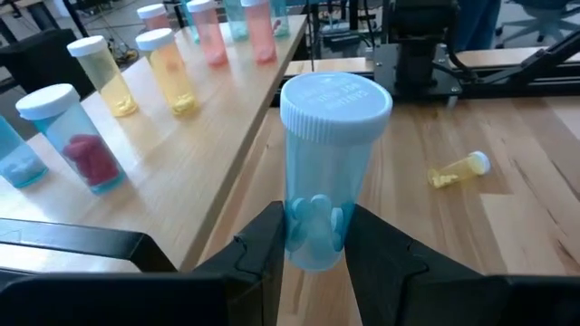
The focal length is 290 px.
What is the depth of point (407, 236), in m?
0.077
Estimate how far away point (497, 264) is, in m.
0.251
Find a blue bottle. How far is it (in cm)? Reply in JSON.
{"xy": [331, 172], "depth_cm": 8.0}
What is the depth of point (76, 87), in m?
2.616
